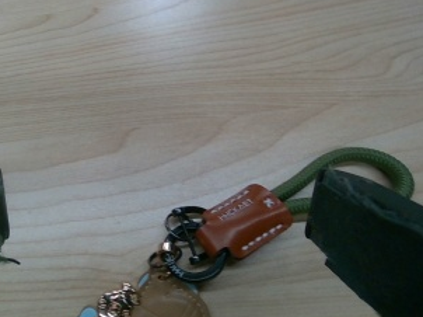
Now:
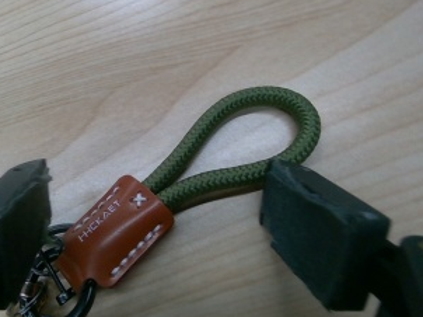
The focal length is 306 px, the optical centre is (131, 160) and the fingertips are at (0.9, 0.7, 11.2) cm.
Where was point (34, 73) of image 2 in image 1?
[171, 89]
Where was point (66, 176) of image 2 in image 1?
[194, 172]
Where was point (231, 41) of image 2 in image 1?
[331, 98]
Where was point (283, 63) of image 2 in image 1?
[370, 123]
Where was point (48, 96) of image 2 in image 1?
[182, 108]
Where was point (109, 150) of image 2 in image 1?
[230, 159]
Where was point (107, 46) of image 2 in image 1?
[232, 81]
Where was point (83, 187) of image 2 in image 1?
[207, 182]
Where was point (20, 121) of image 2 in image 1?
[157, 123]
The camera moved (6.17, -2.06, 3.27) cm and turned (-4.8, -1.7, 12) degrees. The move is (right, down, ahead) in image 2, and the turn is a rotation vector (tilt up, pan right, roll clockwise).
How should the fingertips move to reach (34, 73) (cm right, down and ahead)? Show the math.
Match in image 1: (171, 89)
Lens distortion: small
Corrected for the turn = (171, 89) rotated by (4.8, 1.7, -12) degrees = (162, 53)
Shift in x = 162 - 34 = 128 px
Pixels from centre = 162 - 131 = 31 px
Depth = (focal length * move right - pixels from centre * move ahead) / shift = (306 * 6.17 - 31 * 3.27) / 128 = (1888.02 - 101.37) / 128 = 1786.65 / 128 = 14.0 cm
Right of the camera = (x - centre x) * depth / focal length = (34 - 131) * 14.0 / 306 = -4.4 cm
Down from the camera = (y - centre y) * depth / focal length = (73 - 160) * 14.0 / 306 = -4.0 cm
Offset = (right, down, depth) - fingertips = (-4.4, -4.0, 14.0) - (0.9, 0.7, 11.2) = (-5.3, -4.7, 2.8) cm
Would the fingertips close on that exact spot? no
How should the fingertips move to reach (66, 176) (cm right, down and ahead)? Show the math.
Match in image 1: (194, 172)
Lens distortion: small
Corrected for the turn = (194, 172) rotated by (4.8, 1.7, -12) degrees = (202, 132)
Shift in x = 202 - 66 = 136 px
Pixels from centre = 202 - 131 = 71 px
Depth = (focal length * move right - pixels from centre * move ahead) / shift = (306 * 6.17 - 71 * 3.27) / 136 = (1888.02 - 232.17) / 136 = 1655.85 / 136 = 12.2 cm
Right of the camera = (x - centre x) * depth / focal length = (66 - 131) * 12.2 / 306 = -2.6 cm
Down from the camera = (y - centre y) * depth / focal length = (176 - 160) * 12.2 / 306 = 0.6 cm
Offset = (right, down, depth) - fingertips = (-2.6, 0.6, 12.2) - (0.9, 0.7, 11.2) = (-3.5, -0.1, 1.0) cm
Would the fingertips close on that exact spot? maybe
